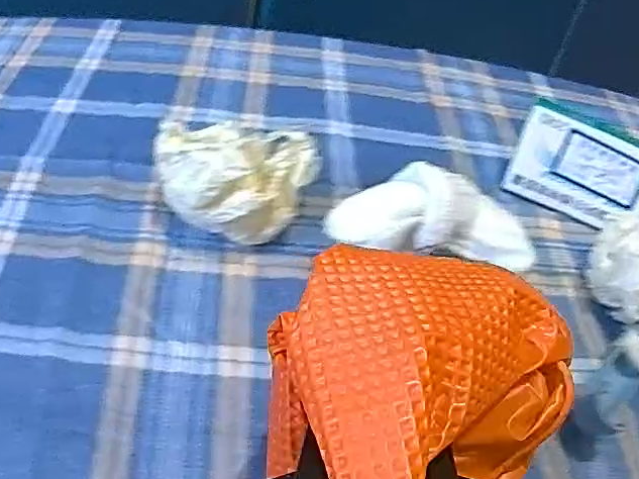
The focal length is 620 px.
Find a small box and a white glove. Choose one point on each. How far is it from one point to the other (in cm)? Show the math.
Small box: at (578, 167), depth: about 30.3 cm
White glove: at (427, 208), depth: about 23.5 cm
Difference in the image plane: about 8.7 cm
Depth difference = 30.3 - 23.5 = 6.8 cm
Total distance = sqrt(difference in the image plane^2 + depth difference^2) = sqrt(8.7^2 + 6.8^2) = 11.0 cm
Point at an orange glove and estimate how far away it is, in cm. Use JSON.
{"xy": [405, 359], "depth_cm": 10.4}
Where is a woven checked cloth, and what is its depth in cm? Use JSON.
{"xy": [6, 377], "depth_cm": 18.4}
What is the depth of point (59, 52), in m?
0.330
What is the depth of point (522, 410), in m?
0.126
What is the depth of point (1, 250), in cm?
22.1
